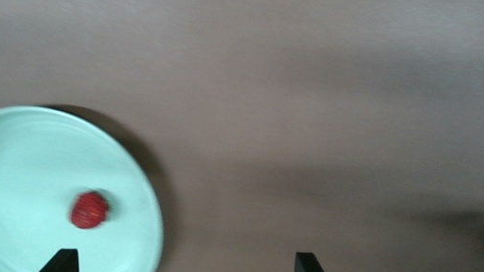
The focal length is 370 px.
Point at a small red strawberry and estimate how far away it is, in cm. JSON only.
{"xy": [90, 209], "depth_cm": 29.9}
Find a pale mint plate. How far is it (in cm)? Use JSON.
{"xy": [12, 172], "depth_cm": 32.2}
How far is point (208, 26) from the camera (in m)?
0.276
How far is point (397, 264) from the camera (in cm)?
31.3
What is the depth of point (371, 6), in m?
0.261
